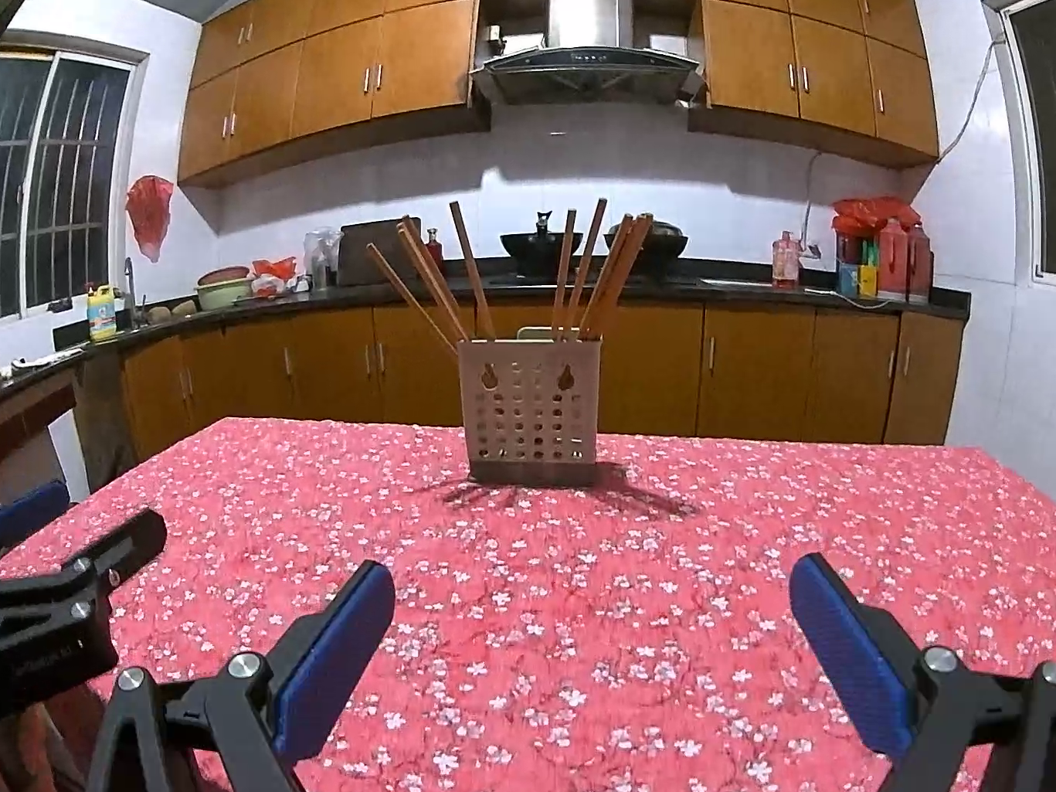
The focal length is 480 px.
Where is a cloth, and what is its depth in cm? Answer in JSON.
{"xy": [592, 708], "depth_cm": 22.0}
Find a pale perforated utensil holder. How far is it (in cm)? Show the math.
Pixel: (527, 392)
Endpoints: (462, 407), (597, 407)
Size in pixels = 597 - 462 = 135 px
Physical size ≈ 13.0 cm
Depth = focal length × physical size / size in pixels = 480 × 13.0 / 135 = 46.2 cm
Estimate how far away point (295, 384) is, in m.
1.62
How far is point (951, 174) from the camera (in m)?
1.44
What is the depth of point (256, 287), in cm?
186.0
